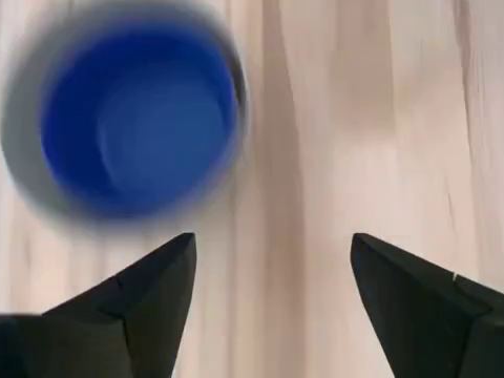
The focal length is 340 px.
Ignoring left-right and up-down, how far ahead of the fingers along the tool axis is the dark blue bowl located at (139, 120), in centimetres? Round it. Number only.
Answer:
15
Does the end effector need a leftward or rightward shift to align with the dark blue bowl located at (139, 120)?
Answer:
left
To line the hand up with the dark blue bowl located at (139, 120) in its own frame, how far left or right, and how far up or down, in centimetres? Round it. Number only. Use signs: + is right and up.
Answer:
-9, 2
